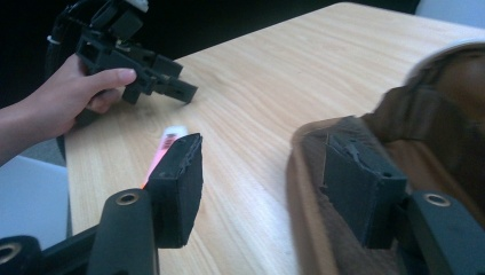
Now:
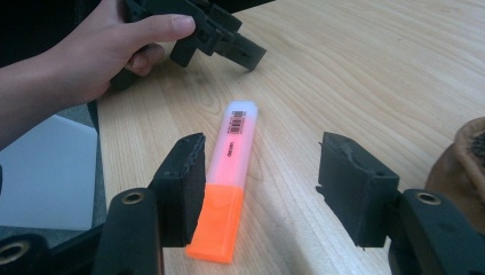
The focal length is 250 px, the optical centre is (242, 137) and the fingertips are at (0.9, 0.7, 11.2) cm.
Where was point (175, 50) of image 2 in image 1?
[126, 93]
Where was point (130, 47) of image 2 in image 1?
[89, 93]
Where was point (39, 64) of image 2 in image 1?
[16, 110]
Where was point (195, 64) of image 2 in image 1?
[144, 101]
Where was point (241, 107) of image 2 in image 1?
[175, 130]
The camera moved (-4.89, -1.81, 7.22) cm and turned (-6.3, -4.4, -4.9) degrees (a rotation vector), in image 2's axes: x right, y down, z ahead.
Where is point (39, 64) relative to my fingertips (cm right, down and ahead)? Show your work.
Match in image 1: (16, 110)
Lens distortion: small
Corrected for the turn = (16, 110) rotated by (6.3, 4.4, 4.9) degrees = (48, 67)
Shift in x = 48 - 39 = 9 px, too small to triangulate
Estimated depth ≈ 18.6 cm
Right of the camera ≈ -15.3 cm
Down from the camera ≈ -5.5 cm
Offset = (right, down, depth) - fingertips = (-15.3, -5.5, 18.6) - (0.9, 0.7, 11.2) = (-16.2, -6.2, 7.4) cm
Between the fingers? no
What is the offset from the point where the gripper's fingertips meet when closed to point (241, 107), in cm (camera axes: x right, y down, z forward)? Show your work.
Match in image 1: (175, 130)
Lens distortion: small
Corrected for the turn = (175, 130) rotated by (6.3, 4.4, 4.9) degrees = (197, 98)
Shift in x = 197 - 241 = -44 px
Pixels from centre = 197 - 242 = -45 px
Depth = (focal length * move right - pixels from centre * move ahead) / shift = (250 * (-4.89) - (-45) * 7.22) / (-44) = (-1222.5 - (-324.9)) / (-44) = -897.6 / (-44) = 20.4 cm
Right of the camera = (x - centre x) * depth / focal length = (241 - 242) * 20.4 / 250 = -0.1 cm
Down from the camera = (y - centre y) * depth / focal length = (107 - 137) * 20.4 / 250 = -2.4 cm
Offset = (right, down, depth) - fingertips = (-0.1, -2.4, 20.4) - (0.9, 0.7, 11.2) = (-1.0, -3.1, 9.2) cm
Between the fingers? no
